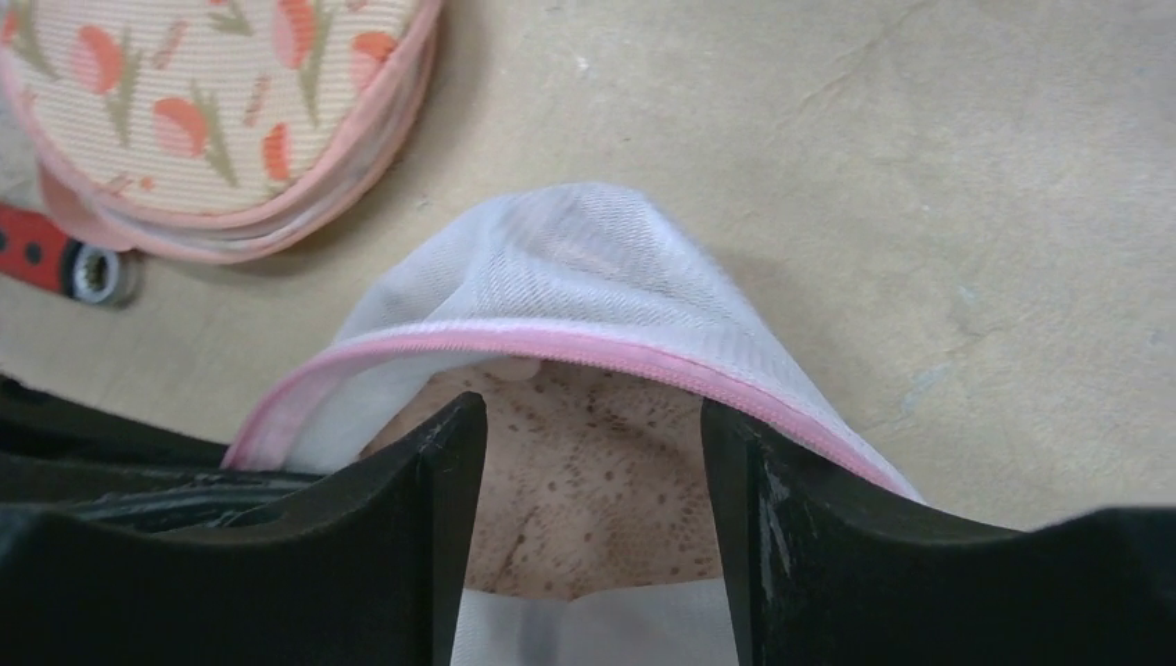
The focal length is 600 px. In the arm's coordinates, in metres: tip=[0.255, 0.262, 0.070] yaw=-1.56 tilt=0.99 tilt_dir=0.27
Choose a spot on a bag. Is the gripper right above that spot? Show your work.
Bag: pixel (218, 111)
Spot straight below the gripper: (634, 398)
Offset right in the image ≈ -0.169 m
Offset up in the image ≈ 0.111 m
Image right, in the arm's axes = (cos(yaw), sin(yaw)) = (cos(-1.56), sin(-1.56)) = (0.011, -1.000)
Image up, in the arm's axes = (-sin(yaw), cos(yaw)) = (1.000, 0.011)
Move = offset right × image right + offset up × image up = -0.169 × (0.011, -1.000) + 0.111 × (1.000, 0.011) = (0.109, 0.170) m
Target = tip + move = (0.255, 0.262) + (0.109, 0.170) = (0.364, 0.432) m
Distance to move = √(0.109² + 0.170²) = 0.202 m
Lined up (within 0.02 m)? 0.202 ≥ 0.02, so no
